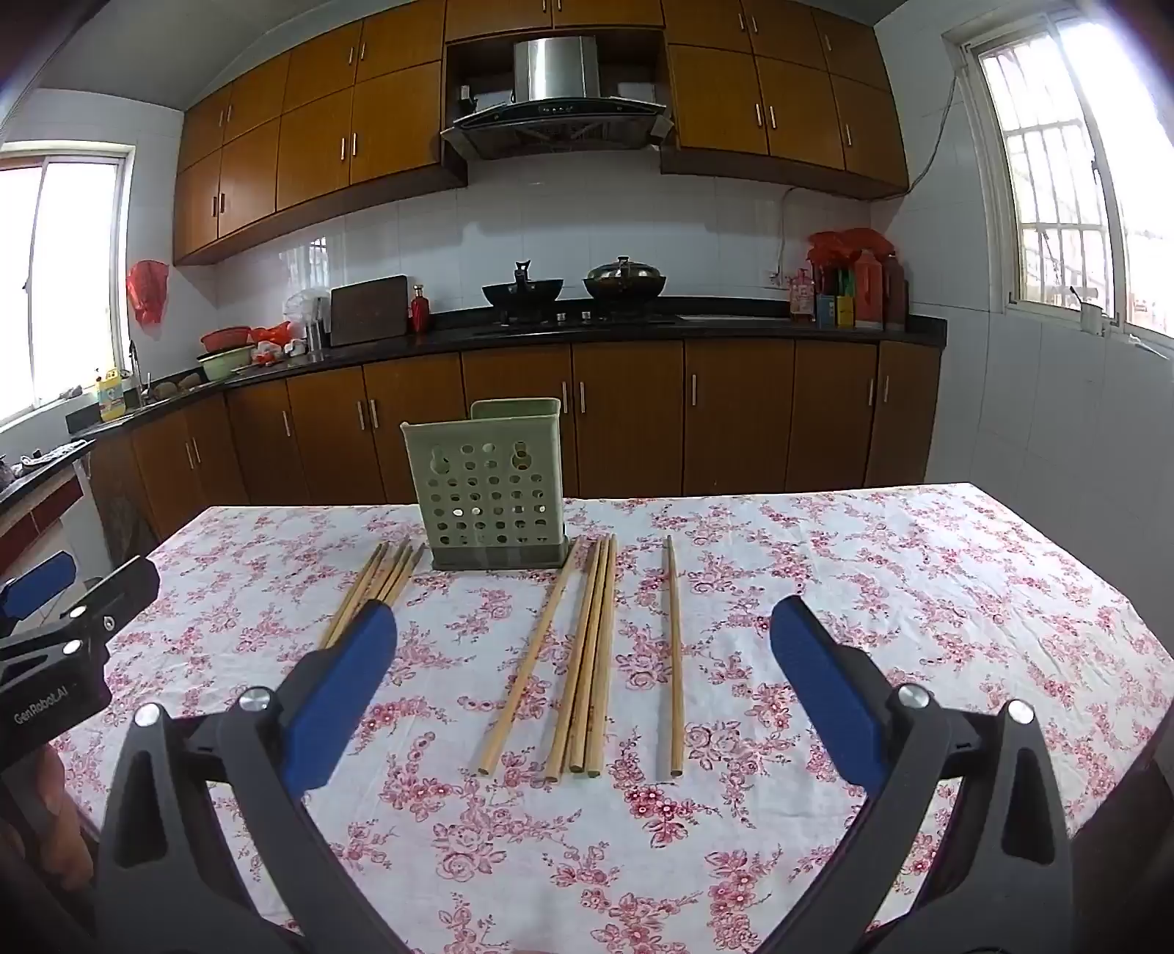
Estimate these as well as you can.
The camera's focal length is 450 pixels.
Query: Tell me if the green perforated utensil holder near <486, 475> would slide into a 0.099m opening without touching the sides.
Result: No.
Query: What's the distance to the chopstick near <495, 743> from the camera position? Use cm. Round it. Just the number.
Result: 22
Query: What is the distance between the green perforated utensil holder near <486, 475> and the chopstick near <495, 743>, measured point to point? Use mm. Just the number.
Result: 212
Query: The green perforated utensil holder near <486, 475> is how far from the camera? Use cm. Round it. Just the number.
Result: 36
